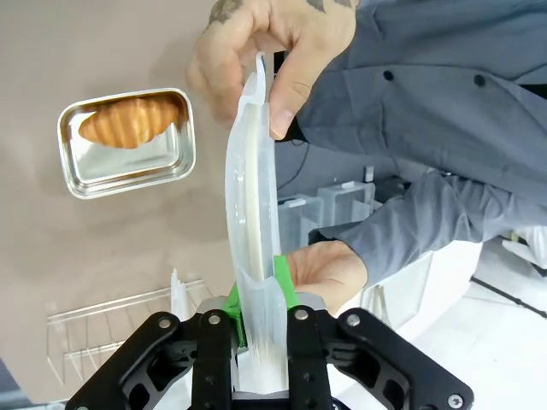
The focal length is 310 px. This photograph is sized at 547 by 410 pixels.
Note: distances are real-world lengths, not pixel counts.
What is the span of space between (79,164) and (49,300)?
228mm

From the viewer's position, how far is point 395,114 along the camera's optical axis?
18.35 inches

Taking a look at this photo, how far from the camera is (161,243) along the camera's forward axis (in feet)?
1.568

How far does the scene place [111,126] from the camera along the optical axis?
0.375 meters

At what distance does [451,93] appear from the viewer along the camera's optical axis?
37.0cm

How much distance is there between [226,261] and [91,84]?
1.230 feet

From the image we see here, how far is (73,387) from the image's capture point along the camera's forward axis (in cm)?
44.2

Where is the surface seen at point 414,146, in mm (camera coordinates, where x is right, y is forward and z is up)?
(224, 466, 105)

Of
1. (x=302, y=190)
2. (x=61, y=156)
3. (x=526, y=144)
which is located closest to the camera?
(x=526, y=144)

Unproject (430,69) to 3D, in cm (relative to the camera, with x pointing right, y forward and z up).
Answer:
(22.3, 38.0, 20.5)

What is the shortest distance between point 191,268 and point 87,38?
0.414 m

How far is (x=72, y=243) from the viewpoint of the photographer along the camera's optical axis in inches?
15.70

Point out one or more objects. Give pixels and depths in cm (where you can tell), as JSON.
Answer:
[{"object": "container", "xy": [129, 164], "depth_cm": 42.4}, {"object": "lid", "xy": [250, 196]}]

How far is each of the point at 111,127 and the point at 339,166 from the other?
1624mm

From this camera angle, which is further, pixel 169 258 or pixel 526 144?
pixel 169 258

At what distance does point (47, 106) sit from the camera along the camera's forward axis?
34.0 cm

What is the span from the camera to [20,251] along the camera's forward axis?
1.152ft

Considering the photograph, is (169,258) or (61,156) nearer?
(61,156)
